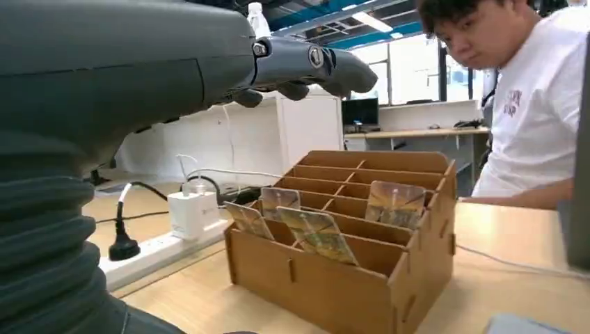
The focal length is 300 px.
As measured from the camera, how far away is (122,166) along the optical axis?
4.858ft

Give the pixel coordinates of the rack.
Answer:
(348, 236)
